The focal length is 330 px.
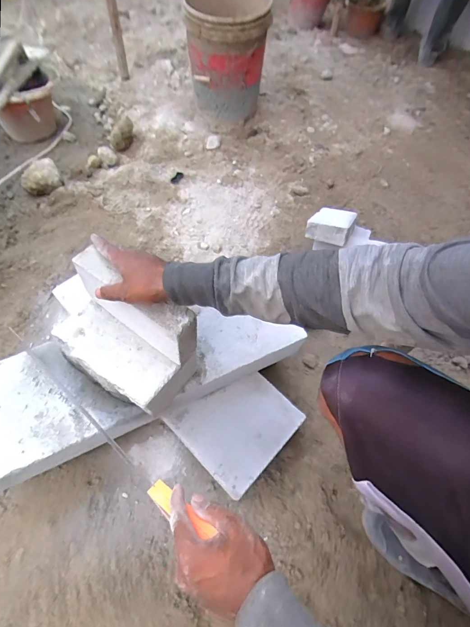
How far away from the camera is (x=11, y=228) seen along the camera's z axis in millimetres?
1029

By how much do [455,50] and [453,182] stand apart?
1.107 metres

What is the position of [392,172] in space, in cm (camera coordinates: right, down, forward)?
(57.4, -51.2, 119.2)

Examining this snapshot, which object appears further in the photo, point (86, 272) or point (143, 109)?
point (143, 109)

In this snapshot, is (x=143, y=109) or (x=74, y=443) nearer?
(x=74, y=443)

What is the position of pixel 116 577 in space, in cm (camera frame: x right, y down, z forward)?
(-20.3, 45.1, 55.9)

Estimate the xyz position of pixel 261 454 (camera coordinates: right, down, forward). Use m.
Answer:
(0.048, 0.261, 0.606)

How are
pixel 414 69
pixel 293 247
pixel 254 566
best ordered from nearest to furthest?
pixel 254 566 → pixel 293 247 → pixel 414 69

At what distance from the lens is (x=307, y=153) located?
1227 millimetres

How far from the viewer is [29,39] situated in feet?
6.258

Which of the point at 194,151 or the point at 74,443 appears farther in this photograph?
the point at 194,151

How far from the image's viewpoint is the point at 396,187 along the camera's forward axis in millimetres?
1158

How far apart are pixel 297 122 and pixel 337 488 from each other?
1.360 m

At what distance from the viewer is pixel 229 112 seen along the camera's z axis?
1.314 m

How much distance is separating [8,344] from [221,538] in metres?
0.722

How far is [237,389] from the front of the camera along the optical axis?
65.8 cm

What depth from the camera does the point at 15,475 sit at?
0.508m

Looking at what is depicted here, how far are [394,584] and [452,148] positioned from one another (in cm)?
143.9

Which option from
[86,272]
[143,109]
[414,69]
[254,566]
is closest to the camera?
[254,566]

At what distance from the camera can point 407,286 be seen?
29.8 cm

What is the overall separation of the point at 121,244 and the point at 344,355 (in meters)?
0.765

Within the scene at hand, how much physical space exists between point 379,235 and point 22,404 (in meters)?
1.030

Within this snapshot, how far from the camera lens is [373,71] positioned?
1652 mm
